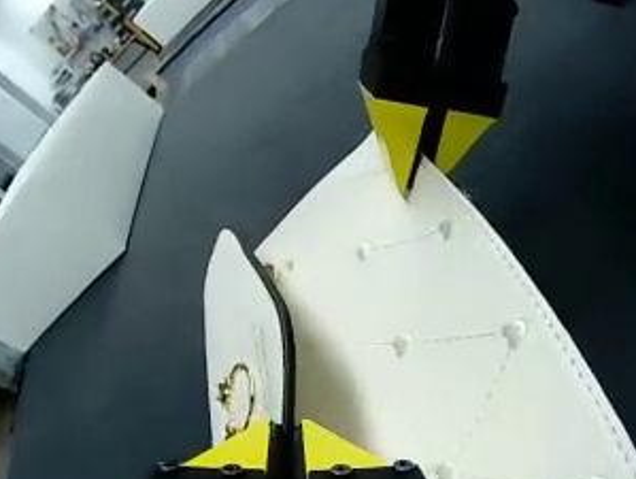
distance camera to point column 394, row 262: 166 millimeters
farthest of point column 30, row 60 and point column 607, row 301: point column 30, row 60
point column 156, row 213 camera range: 496 millimeters
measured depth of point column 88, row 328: 456 millimeters
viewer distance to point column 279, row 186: 350 millimeters
